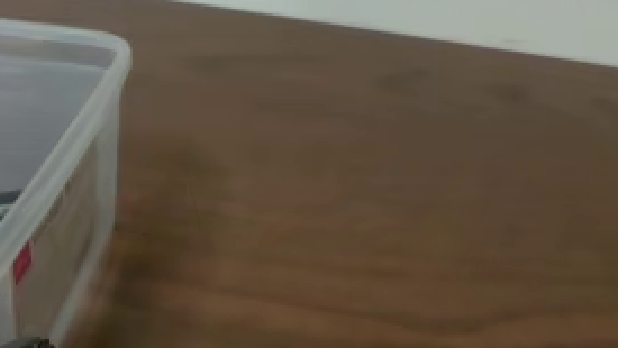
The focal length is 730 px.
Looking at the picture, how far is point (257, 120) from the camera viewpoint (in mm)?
475

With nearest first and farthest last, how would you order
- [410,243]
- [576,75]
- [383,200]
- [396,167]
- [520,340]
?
[520,340], [410,243], [383,200], [396,167], [576,75]

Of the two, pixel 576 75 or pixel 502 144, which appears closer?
pixel 502 144

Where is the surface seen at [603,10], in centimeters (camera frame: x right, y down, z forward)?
(23.8, -13.2, 55.9)

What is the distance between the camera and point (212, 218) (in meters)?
0.391

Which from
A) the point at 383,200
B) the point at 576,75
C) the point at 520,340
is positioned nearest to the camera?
the point at 520,340

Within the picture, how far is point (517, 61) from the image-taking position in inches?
22.88

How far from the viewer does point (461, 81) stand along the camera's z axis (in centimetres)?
54.6

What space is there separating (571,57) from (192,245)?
1.224ft

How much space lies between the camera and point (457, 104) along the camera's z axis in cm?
51.5

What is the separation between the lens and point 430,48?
590 mm

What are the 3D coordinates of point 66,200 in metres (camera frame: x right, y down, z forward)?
(-0.085, 0.009, 0.273)

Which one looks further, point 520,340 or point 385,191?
point 385,191

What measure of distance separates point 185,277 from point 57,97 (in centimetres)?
10.0

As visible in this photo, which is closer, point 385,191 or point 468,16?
point 385,191

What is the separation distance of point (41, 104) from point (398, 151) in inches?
8.38

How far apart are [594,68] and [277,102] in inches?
11.01

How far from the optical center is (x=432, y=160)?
17.90 inches

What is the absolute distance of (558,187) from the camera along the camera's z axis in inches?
17.29

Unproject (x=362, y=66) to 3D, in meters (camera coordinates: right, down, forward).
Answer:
(0.043, -0.083, 0.552)

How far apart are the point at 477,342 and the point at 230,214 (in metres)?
0.145

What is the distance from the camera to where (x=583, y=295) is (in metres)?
0.363

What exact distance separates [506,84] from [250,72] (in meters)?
0.195
